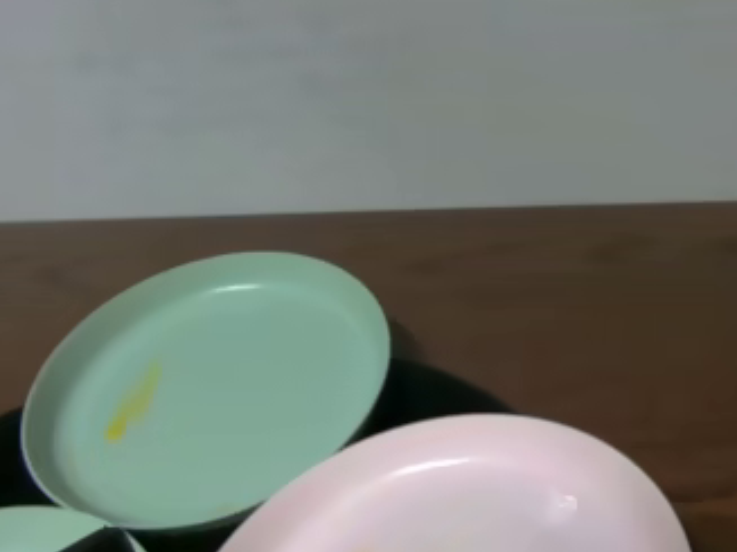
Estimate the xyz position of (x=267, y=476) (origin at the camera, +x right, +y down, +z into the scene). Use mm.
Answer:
(-45, 92, 342)

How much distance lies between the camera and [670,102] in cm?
52.6

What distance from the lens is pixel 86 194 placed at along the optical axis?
0.700 m

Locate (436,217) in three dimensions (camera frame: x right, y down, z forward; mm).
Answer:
(58, -48, 609)

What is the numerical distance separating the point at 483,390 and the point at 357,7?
31.4cm

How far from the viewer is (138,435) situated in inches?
15.00

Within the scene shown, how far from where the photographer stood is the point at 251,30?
1.918ft

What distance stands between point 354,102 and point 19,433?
334 mm

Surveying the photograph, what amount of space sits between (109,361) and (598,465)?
271 millimetres

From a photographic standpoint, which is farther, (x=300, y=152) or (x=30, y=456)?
(x=300, y=152)

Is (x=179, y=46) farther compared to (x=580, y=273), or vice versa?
(x=179, y=46)

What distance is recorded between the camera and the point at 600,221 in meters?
0.554

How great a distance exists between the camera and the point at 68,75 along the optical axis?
0.644m

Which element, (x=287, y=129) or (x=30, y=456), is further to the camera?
(x=287, y=129)

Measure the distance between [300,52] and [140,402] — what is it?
30.8cm

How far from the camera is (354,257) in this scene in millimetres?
564

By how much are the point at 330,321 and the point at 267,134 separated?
26.1 cm

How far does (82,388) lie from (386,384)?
0.543ft

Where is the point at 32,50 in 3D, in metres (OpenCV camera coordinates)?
(-0.265, -0.180, 0.641)

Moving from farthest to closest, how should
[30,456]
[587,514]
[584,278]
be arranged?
[584,278] > [30,456] > [587,514]

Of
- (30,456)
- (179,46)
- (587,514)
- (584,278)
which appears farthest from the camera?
(179,46)

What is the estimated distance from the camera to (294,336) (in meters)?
0.413

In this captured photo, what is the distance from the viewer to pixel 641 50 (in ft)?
1.688
